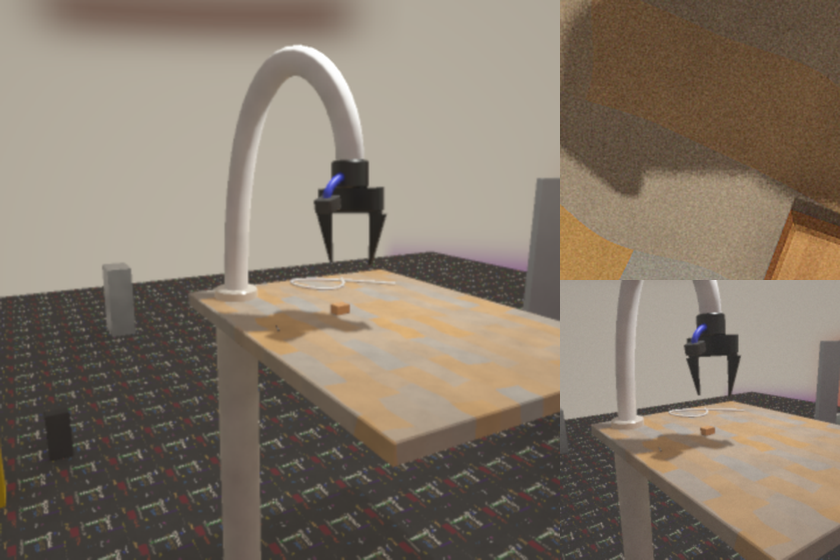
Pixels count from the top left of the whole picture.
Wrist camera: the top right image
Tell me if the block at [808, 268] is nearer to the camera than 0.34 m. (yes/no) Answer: Yes
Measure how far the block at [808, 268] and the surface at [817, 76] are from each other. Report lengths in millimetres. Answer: 62 mm
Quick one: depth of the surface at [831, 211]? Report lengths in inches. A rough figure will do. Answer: 8 in
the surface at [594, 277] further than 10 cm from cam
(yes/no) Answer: Yes
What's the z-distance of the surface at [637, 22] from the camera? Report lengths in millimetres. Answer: 199 mm
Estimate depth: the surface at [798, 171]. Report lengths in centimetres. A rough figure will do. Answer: 20 cm
